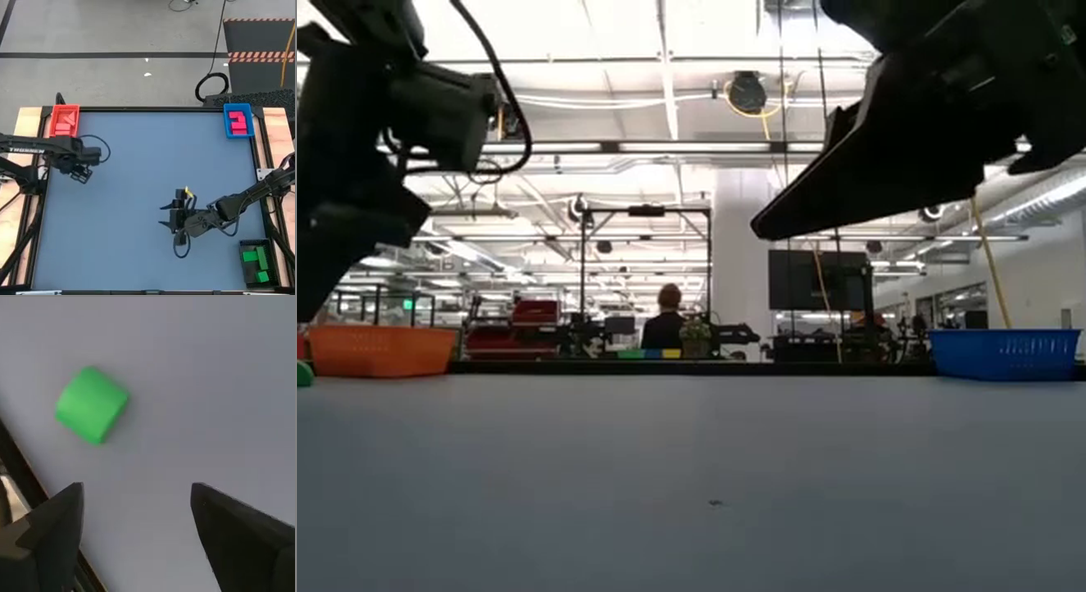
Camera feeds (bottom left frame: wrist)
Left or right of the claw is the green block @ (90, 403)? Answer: left
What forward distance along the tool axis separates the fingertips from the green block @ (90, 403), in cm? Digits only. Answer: 5.6
